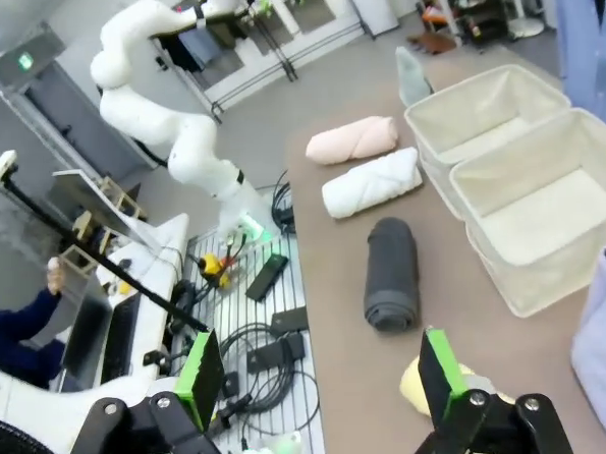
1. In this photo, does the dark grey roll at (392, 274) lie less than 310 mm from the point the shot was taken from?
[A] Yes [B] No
B
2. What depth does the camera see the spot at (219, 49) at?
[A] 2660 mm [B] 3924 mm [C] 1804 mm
B
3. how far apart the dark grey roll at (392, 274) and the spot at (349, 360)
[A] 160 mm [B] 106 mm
A
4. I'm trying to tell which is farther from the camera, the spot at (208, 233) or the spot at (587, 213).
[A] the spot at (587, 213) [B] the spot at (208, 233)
B
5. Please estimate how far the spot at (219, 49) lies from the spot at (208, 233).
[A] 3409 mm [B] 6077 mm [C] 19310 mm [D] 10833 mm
A
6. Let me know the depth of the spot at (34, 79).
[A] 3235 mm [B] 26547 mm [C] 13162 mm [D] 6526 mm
A
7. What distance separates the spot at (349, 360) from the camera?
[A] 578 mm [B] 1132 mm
A
